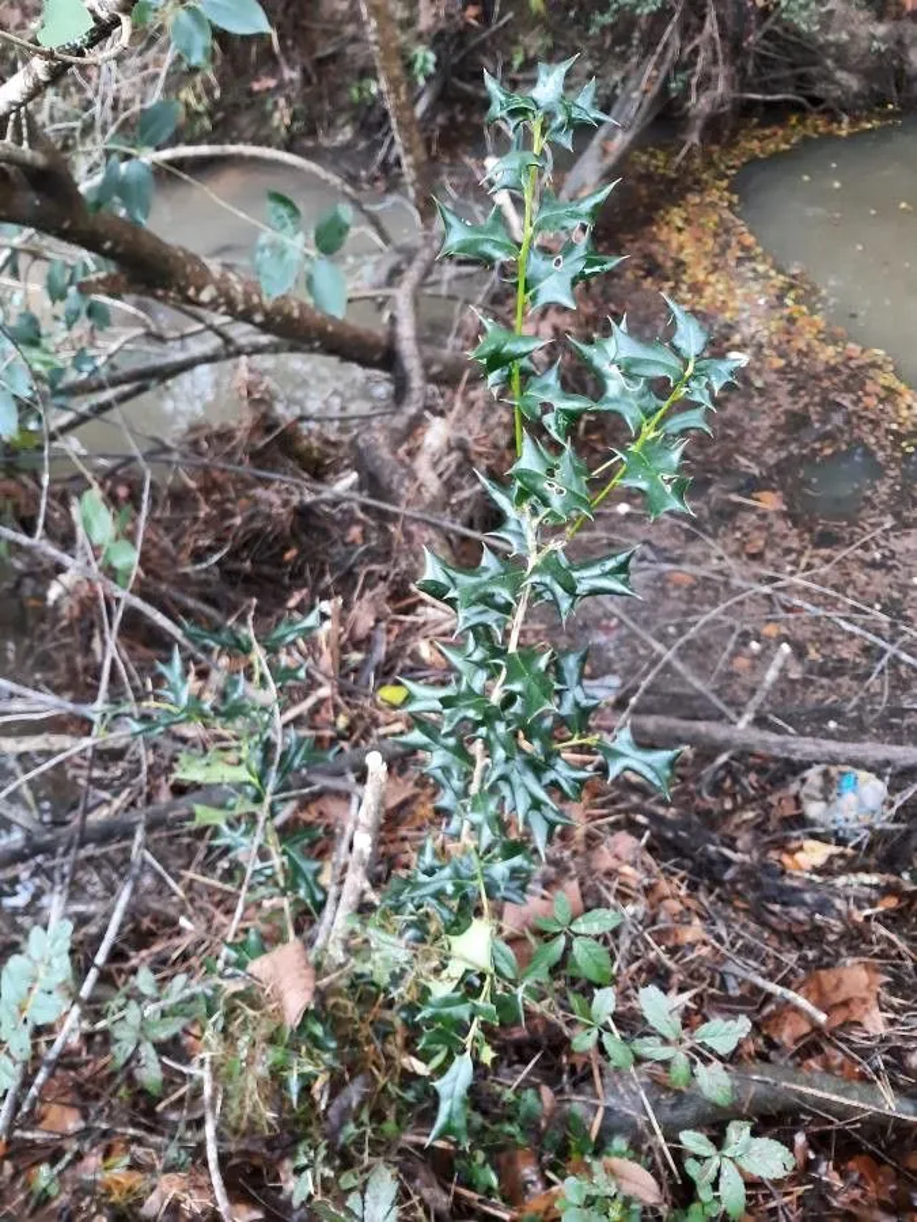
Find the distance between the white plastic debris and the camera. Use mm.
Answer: That's 1144 mm.
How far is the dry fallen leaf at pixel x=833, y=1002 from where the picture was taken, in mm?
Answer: It's roughly 970 mm from the lens.
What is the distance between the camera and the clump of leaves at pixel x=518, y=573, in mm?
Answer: 654 mm.
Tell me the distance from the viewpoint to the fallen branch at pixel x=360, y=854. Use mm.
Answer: I'd estimate 905 mm.
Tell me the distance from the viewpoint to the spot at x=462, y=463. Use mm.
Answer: Its depth is about 1442 mm.
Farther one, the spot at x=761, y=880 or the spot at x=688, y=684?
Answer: The spot at x=688, y=684 is more distant.
